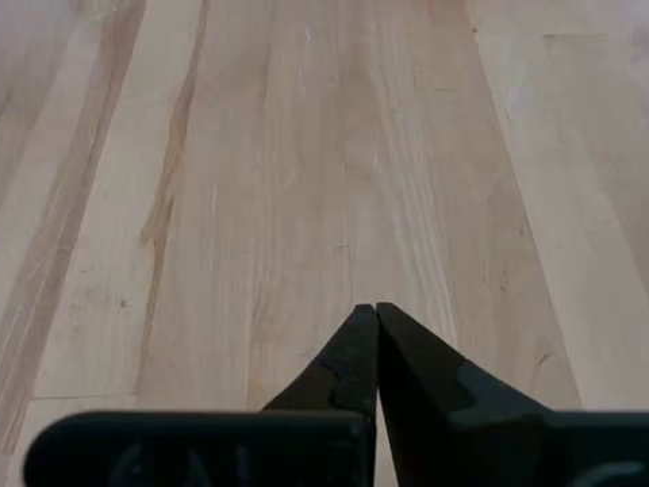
What's the distance from my viewpoint to pixel <573, 241>? Roughly is fine. Reply in plain English. It's 22 cm away.
What distance is pixel <480, 175> from the camera at? Roughly is fine. Reply in plain English. Somewhere near 24 cm.
Checking: how far is pixel <102, 306> from my camera right now? Roughly is fine. Reply in plain English. Estimated at 21 cm.
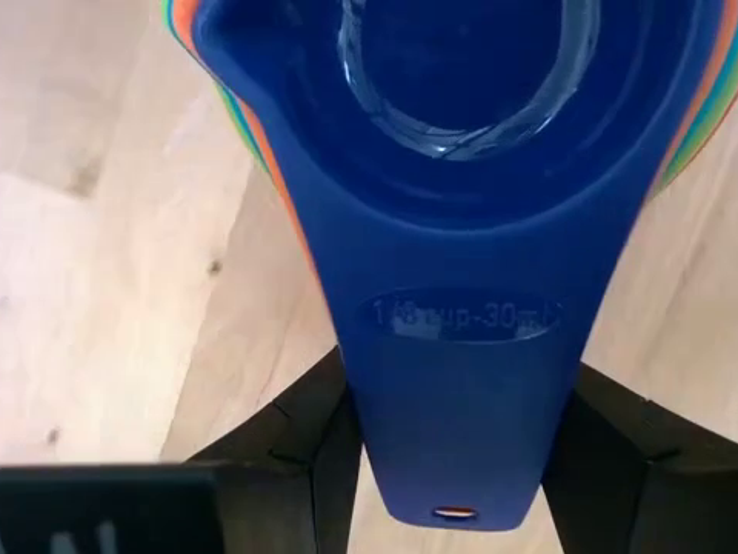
What's the distance from my viewpoint to pixel <97, 370>? Roughly is fine. Reply in plain English. It's 17 cm away.
What distance is pixel <628, 440> from the camera at? Roughly is fine. Reply in plain English. Somewhere near 6 cm.
Checking: how far is pixel <732, 354> from my camera right now? Roughly is fine. Reply in plain English. Estimated at 15 cm.
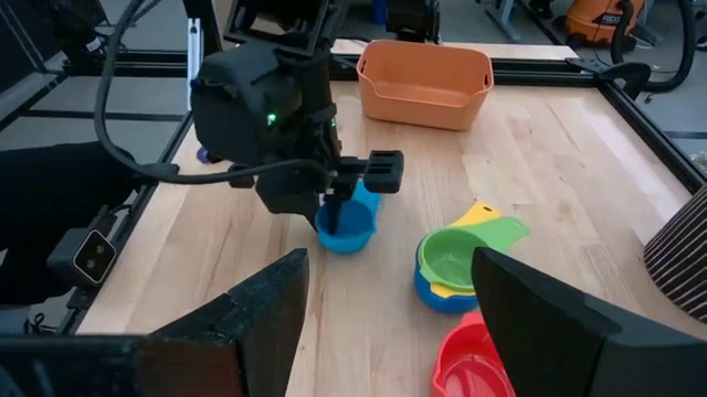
What's the distance from my viewpoint to pixel <604, 35>? Roughly is fine. Reply in plain English. It's 234 cm away.
What distance is pixel <578, 233> from the camera at? Roughly is fine. Reply in plain English. Somewhere near 43 cm.
Checking: how far is pixel <635, 160> from my camera right now? Roughly is fine. Reply in plain English. Estimated at 52 cm.
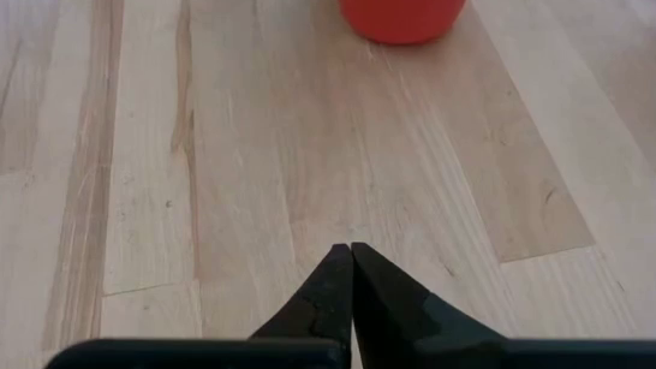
What's the distance from my viewpoint to pixel <632, 10>? Roughly is fine. Reply in plain English. It's 25 cm away.
What distance is pixel <312, 243> from the camera at? Roughly is fine. Reply in plain English. Somewhere near 19 cm.
Checking: how far is pixel <536, 67> from my camera right now? Roughly is fine. Reply in plain English. Estimated at 23 cm.
